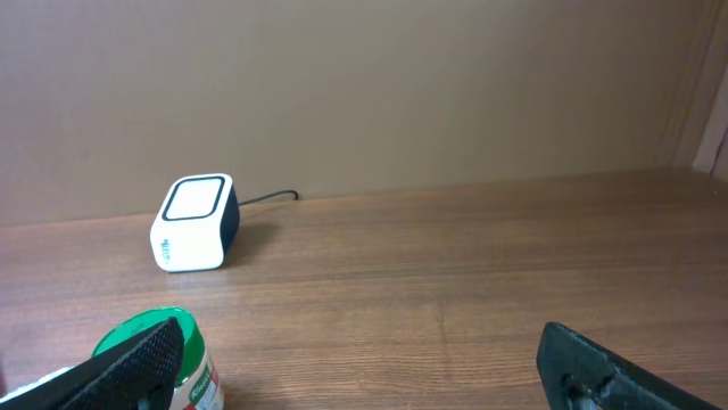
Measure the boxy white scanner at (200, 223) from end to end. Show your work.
Actual span: about 10.7 cm
Edge pixels: (154, 223), (239, 223)
Span in pixels = 239 - 154 = 85 px
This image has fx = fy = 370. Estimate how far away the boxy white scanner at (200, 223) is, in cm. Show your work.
Distance from the camera = focal length * actual span / span in pixels = 370 * 10.7 / 85 = 46.6 cm
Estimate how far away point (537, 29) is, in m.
0.523
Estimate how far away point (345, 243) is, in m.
0.503
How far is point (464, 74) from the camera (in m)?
0.553
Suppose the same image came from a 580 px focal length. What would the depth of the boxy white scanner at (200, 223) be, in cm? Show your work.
Distance from the camera = focal length * actual span / span in pixels = 580 * 10.7 / 85 = 73.0 cm
